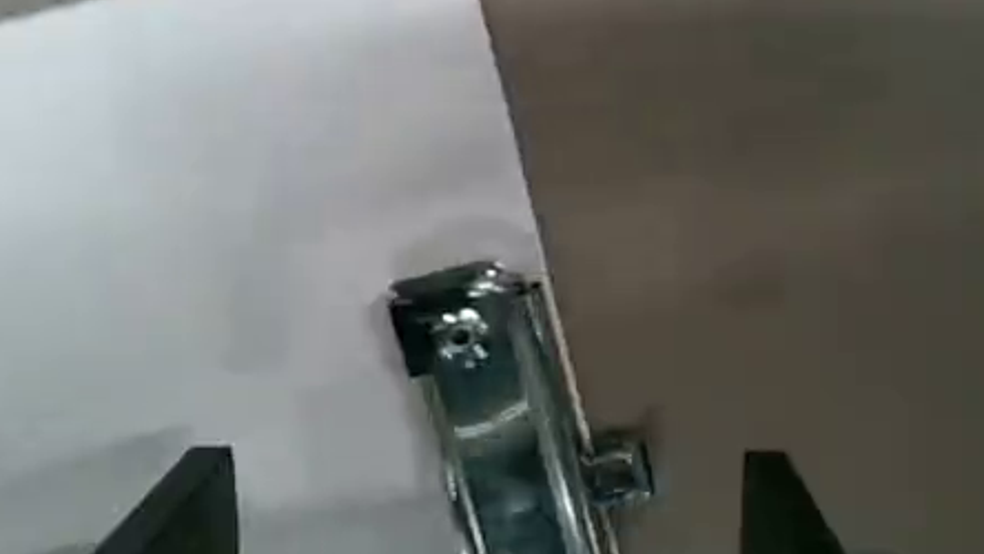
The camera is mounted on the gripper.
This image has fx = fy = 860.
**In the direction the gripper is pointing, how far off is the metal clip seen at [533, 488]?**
0.4 inches

